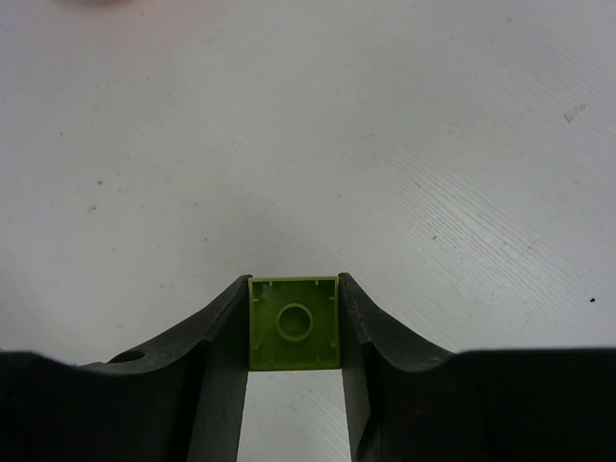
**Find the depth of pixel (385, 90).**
326 mm.

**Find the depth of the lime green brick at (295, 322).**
131 mm.

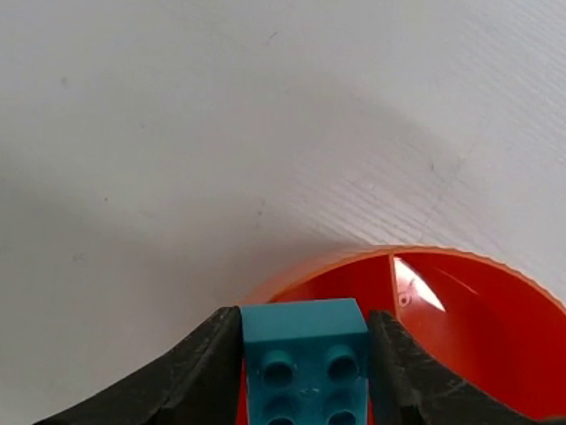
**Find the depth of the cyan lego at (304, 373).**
135 mm.

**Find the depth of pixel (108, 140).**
256 mm.

